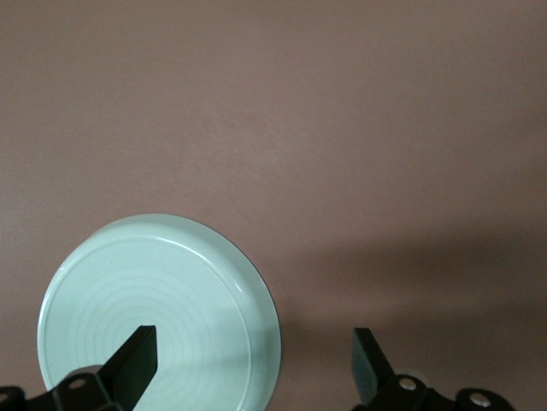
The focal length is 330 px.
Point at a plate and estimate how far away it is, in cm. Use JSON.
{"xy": [164, 271], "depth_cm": 21.8}
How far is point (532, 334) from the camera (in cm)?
20.1
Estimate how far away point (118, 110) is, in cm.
23.9
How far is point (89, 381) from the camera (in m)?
0.105
